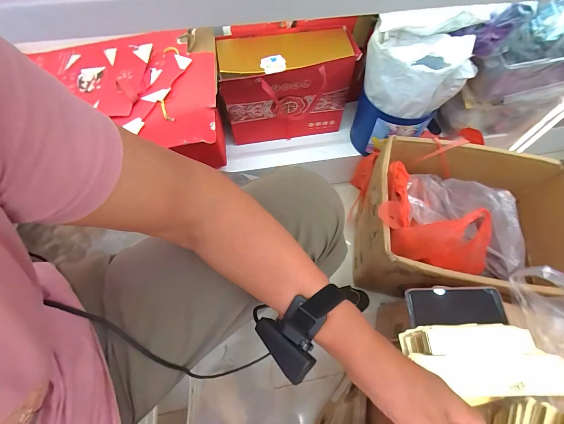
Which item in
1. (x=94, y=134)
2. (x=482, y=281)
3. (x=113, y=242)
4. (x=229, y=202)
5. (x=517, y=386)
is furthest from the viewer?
(x=113, y=242)

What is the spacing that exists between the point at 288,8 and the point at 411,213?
1.455ft

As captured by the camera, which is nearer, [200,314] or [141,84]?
[200,314]

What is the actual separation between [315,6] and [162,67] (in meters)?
0.341

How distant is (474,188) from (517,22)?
0.334 m

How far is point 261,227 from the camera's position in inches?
11.51

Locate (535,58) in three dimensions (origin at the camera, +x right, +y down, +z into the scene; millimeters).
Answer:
(578, -349, 597)

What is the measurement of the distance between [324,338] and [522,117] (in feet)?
2.974

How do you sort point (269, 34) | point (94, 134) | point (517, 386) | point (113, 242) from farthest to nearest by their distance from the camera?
point (269, 34) → point (113, 242) → point (517, 386) → point (94, 134)

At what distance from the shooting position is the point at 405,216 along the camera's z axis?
1.864 ft

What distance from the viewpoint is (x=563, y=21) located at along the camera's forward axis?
20.23 inches

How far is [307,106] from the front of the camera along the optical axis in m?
0.720

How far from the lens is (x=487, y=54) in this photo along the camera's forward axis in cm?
57.3

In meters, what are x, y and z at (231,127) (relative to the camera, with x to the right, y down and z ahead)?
(-0.139, -0.235, 0.763)

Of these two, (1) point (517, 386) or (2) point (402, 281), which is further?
(2) point (402, 281)

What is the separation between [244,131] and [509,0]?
2.036 feet

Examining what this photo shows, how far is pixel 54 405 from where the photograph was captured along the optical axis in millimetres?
260

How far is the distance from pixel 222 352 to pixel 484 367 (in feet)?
1.911

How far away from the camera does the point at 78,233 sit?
1.772 ft

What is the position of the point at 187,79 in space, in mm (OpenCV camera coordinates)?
(-185, -260, 544)

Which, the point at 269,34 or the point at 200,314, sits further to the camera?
the point at 269,34

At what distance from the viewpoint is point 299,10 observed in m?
0.436

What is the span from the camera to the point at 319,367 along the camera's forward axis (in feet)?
2.291
